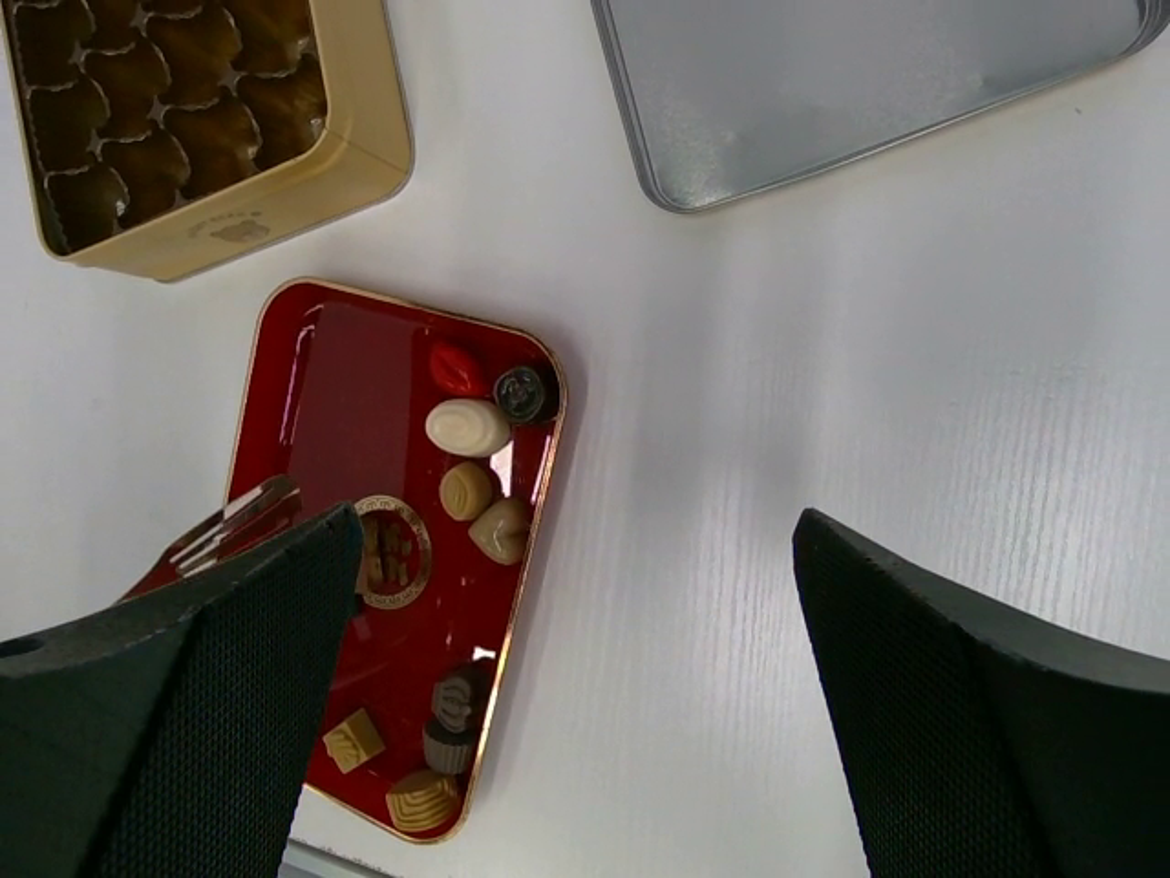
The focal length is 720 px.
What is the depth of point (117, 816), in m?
0.074
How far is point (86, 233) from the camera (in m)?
0.356
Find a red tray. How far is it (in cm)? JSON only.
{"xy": [342, 392], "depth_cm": 35.2}
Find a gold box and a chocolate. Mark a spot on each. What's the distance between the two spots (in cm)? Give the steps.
Gold box: at (92, 145), depth ≈ 33.5 cm
Chocolate: at (448, 750), depth ≈ 31.8 cm
Gap across the image ≈ 32.7 cm
Depth gap = 33.5 - 31.8 = 1.7 cm
Straight-line distance = sqrt(gap across the image^2 + depth gap^2) = sqrt(32.7^2 + 1.7^2) = 32.7 cm
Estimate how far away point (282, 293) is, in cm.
34.0
